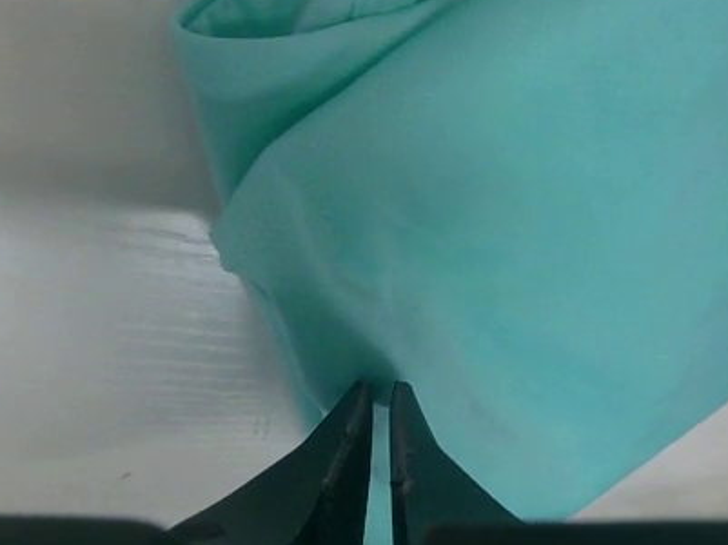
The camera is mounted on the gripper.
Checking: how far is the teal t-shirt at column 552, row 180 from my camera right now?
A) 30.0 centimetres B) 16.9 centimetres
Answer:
B) 16.9 centimetres
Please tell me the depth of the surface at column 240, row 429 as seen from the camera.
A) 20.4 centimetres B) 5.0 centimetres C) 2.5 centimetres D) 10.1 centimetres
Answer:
A) 20.4 centimetres
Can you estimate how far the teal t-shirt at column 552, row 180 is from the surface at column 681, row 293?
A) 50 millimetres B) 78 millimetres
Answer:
B) 78 millimetres
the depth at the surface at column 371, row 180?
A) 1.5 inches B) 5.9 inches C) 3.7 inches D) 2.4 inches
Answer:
B) 5.9 inches
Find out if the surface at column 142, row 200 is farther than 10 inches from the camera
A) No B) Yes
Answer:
A) No
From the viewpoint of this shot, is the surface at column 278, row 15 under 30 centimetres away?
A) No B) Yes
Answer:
B) Yes
